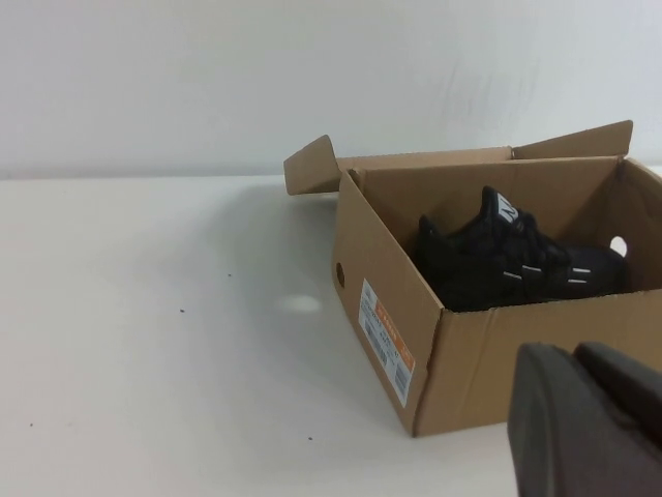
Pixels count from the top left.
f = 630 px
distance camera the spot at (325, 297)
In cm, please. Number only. 61.0
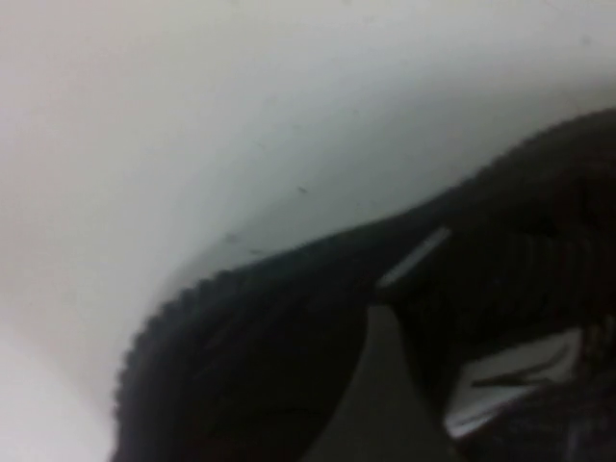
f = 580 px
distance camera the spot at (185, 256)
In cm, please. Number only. 22.1
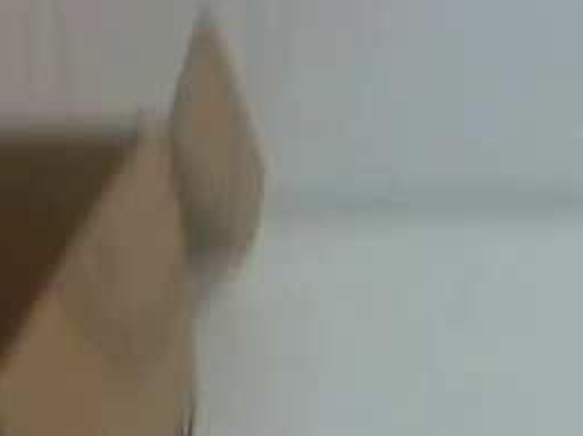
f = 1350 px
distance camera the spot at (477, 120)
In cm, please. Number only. 72.4
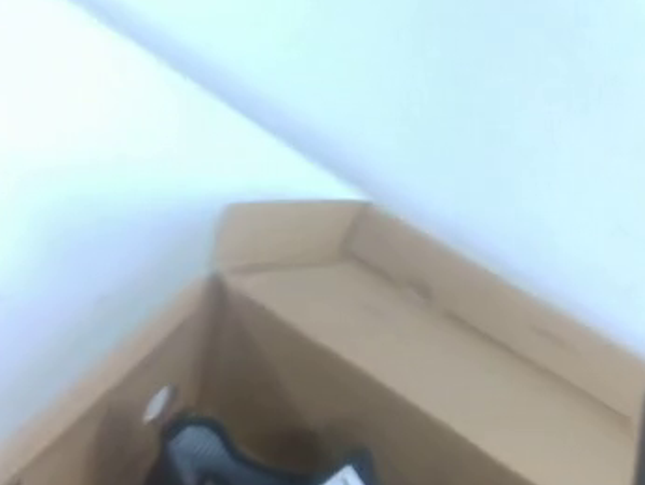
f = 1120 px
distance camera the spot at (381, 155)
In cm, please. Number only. 85.8
